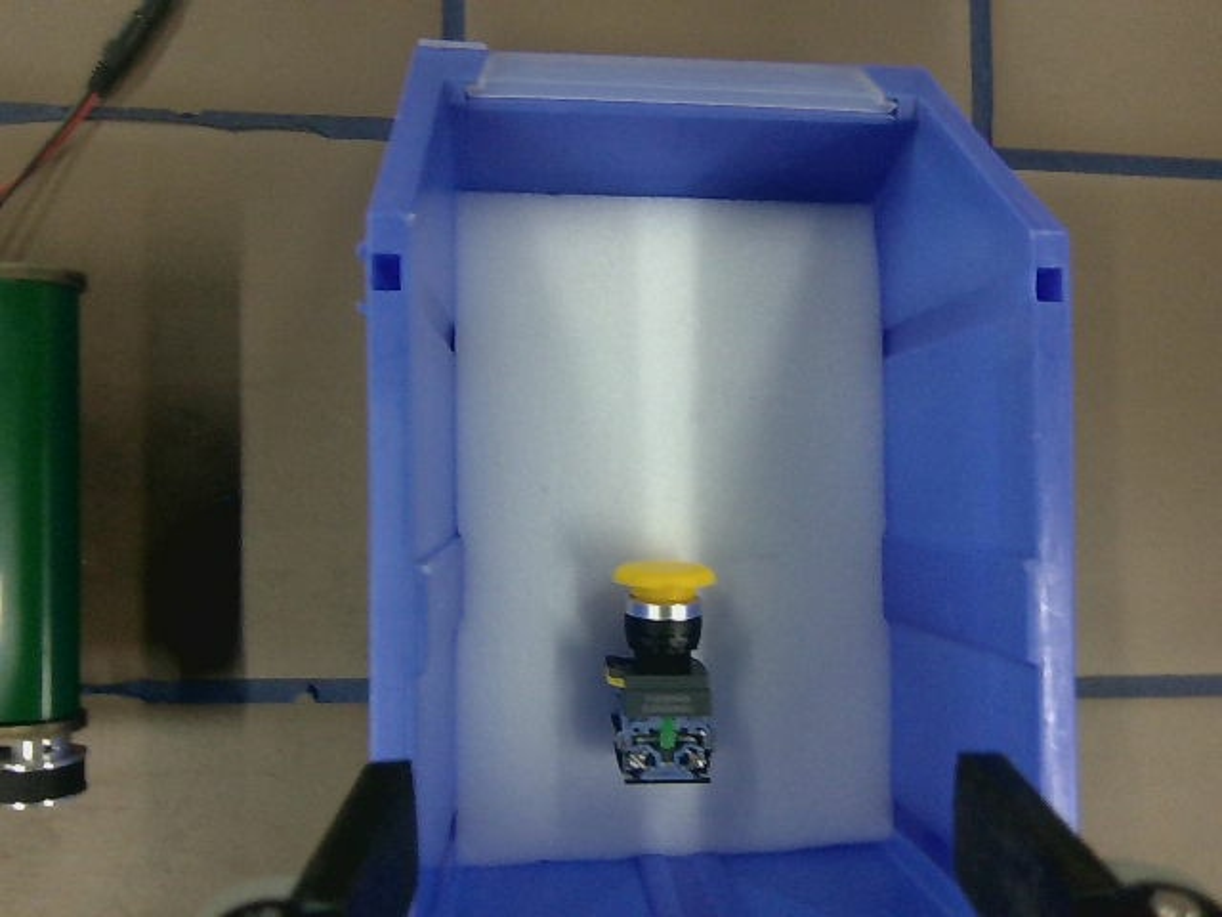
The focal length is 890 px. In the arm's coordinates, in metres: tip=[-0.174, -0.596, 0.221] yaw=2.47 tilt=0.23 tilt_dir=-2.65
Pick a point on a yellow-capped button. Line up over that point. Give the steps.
Yellow-capped button: pixel (655, 581)
Spot straight below the gripper: (606, 654)
Gap right in the picture ≈ 0.017 m
Gap up in the picture ≈ 0.029 m
Picture right, in the arm's axes = (cos(yaw), sin(yaw)) = (cos(2.47), sin(2.47)) = (-0.783, 0.622)
Picture up, in the arm's axes = (-sin(yaw), cos(yaw)) = (-0.622, -0.783)
Move = gap right * picture right + gap up * picture up = 0.017 * (-0.783, 0.622) + 0.029 * (-0.622, -0.783) = (-0.031, -0.012) m
New position = tip + move = (-0.174, -0.596) + (-0.031, -0.012) = (-0.205, -0.608) m
Length of the move = sqrt((-0.031)^2 + (-0.012)^2) = 0.033 m
Lined up to begin with (within 0.02 m)? 0.033 >= 0.02, so no
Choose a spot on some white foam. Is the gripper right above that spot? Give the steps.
White foam: pixel (673, 362)
Spot straight below the gripper: (606, 654)
Gap right in the picture ≈ 0.030 m
Gap up in the picture ≈ 0.115 m
Picture right, in the arm's axes = (cos(yaw), sin(yaw)) = (cos(2.47), sin(2.47)) = (-0.783, 0.622)
Picture up, in the arm's axes = (-sin(yaw), cos(yaw)) = (-0.622, -0.783)
Move = gap right * picture right + gap up * picture up = 0.030 * (-0.783, 0.622) + 0.115 * (-0.622, -0.783) = (-0.095, -0.071) m
New position = tip + move = (-0.174, -0.596) + (-0.095, -0.071) = (-0.269, -0.667) m
Length of the move = sqrt((-0.095)^2 + (-0.071)^2) = 0.119 m
Lined up (within 0.02 m)? 0.119 >= 0.02, so no
